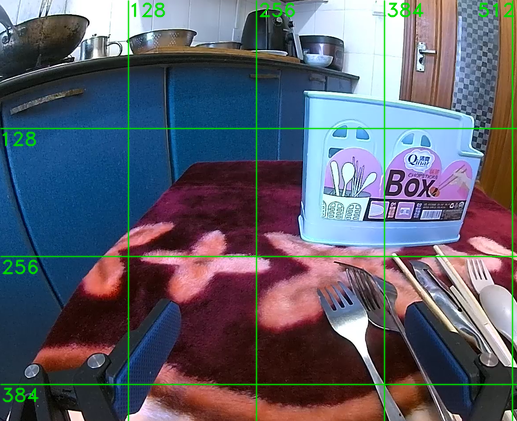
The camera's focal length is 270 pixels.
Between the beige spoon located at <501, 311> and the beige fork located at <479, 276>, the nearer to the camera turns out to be the beige spoon.
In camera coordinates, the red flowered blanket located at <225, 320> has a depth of 0.160 meters.
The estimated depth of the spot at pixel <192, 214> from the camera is 0.315 meters.
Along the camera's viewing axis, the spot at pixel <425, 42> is 1.077 meters out.
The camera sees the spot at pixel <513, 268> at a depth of 0.180 meters.
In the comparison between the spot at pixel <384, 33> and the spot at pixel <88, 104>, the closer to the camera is the spot at pixel <88, 104>.
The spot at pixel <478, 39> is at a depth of 0.875 meters.
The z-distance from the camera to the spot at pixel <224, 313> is 0.166 meters.
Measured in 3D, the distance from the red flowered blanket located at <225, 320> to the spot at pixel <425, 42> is 1.639 meters.
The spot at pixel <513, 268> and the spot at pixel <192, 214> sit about 0.366 meters from each other.
